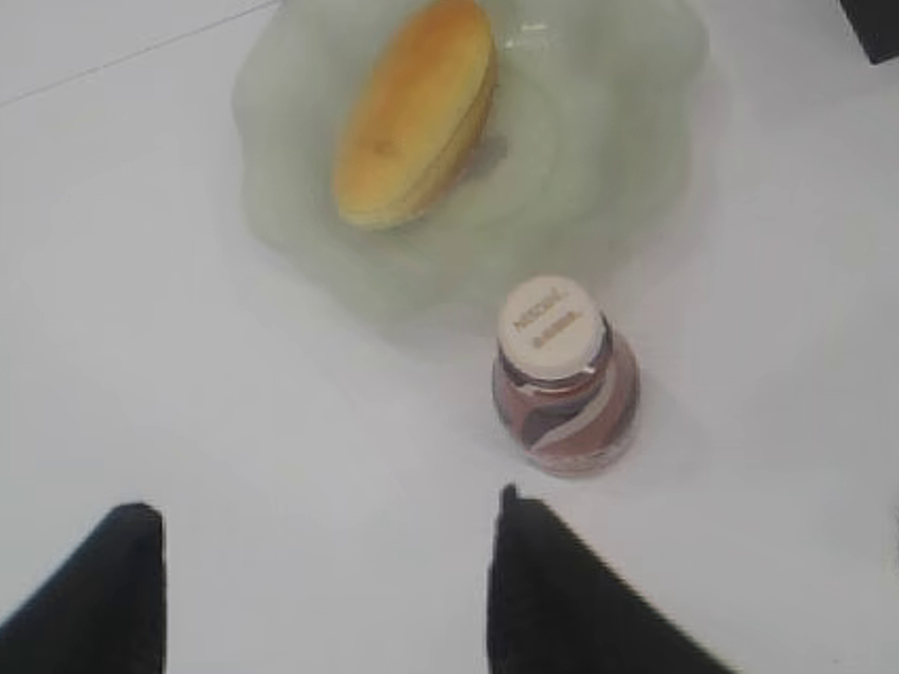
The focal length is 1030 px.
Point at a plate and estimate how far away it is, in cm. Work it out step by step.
Position in the image: (580, 159)
Endpoints: (240, 138), (699, 65)
Apparent size = sqrt((699 - 240)^2 + (138 - 65)^2) = 465 px
Actual size: about 21.2 cm
Distance from the camera = focal length * actual size / apparent size = 1030 * 21.2 / 465 = 47.0 cm
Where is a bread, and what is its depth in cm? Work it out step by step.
Position in the image: (420, 114)
Endpoints: (364, 226), (475, 4)
Apparent size = sqrt((475 - 364)^2 + (226 - 4)^2) = 248 px
Actual size: about 11.8 cm
Distance from the camera = focal length * actual size / apparent size = 1030 * 11.8 / 248 = 49.0 cm
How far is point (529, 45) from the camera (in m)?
0.530
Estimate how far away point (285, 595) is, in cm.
49.2
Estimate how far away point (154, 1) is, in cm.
61.5
